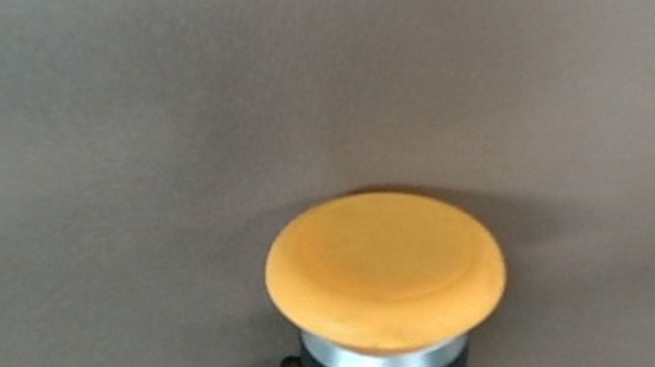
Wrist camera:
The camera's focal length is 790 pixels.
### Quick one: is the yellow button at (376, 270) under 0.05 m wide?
Yes

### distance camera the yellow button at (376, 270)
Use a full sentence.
In this image, the depth of the yellow button at (376, 270) is roughly 5.0 in.

